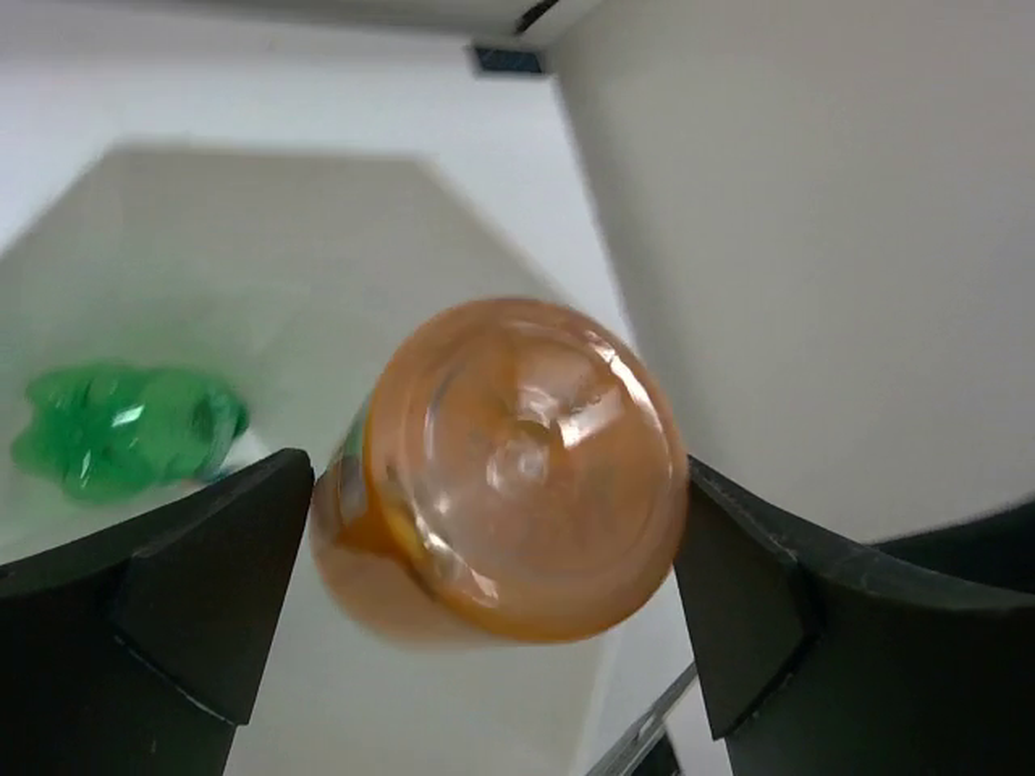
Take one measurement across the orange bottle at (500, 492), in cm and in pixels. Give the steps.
Actual size ≈ 6.1 cm
Endpoints: (498, 634), (503, 299)
Size in pixels = √((503 - 498)² + (634 - 299)²) = 335 px
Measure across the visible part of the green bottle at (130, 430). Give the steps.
Actual size ≈ 5.7 cm
Endpoints: (124, 499), (136, 369)
Size in pixels = √((136 - 124)² + (499 - 369)²) = 131 px
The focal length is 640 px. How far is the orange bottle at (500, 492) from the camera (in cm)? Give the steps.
Distance from the camera = focal length · actual size / size in pixels = 640 · 6.1 / 335 = 11.7 cm
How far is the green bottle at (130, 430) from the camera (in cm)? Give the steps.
Distance from the camera = focal length · actual size / size in pixels = 640 · 5.7 / 131 = 27.8 cm
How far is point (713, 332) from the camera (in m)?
0.716
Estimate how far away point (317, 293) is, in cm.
47.8
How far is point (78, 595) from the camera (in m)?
0.070
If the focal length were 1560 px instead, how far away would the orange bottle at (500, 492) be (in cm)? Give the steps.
Distance from the camera = focal length · actual size / size in pixels = 1560 · 6.1 / 335 = 28.4 cm
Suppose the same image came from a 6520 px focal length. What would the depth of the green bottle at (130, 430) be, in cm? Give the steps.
Distance from the camera = focal length · actual size / size in pixels = 6520 · 5.7 / 131 = 283.7 cm
